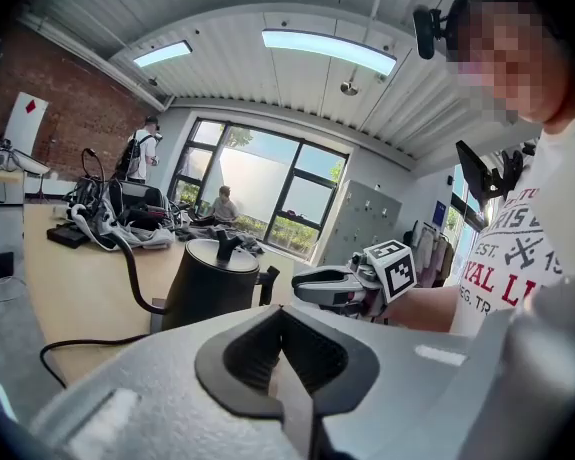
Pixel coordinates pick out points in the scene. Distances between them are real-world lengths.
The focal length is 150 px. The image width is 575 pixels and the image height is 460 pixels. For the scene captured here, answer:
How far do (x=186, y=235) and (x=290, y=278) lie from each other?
0.508m

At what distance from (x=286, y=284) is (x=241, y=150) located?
3.026 meters

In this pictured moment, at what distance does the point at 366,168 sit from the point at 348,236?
1.348 meters

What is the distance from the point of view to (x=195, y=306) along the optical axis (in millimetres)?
139

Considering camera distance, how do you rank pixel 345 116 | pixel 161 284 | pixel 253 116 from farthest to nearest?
pixel 253 116, pixel 345 116, pixel 161 284

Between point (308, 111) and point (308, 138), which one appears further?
point (308, 138)

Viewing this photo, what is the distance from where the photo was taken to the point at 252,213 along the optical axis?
9.423 ft

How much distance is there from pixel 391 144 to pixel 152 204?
3.305 meters

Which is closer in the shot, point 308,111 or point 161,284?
point 161,284

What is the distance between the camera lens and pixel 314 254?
8.718 ft

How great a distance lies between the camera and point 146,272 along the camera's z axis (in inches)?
11.16

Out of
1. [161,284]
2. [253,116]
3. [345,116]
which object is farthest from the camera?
[253,116]

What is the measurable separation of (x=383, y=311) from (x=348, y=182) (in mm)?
2134

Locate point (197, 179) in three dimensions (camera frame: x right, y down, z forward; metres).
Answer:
(-1.917, -1.101, 2.843)

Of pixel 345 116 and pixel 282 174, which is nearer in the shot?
pixel 345 116

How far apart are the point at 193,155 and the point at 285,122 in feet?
6.964

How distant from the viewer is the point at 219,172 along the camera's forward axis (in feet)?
9.313

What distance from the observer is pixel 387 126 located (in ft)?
6.043

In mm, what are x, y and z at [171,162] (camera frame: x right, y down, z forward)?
(-2502, -1499, 2611)

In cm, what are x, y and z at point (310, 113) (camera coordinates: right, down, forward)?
(42.7, -204.2, 227.3)

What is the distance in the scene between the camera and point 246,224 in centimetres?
289.5

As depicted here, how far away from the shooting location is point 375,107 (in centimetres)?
158.7

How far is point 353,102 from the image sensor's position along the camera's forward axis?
5.496ft
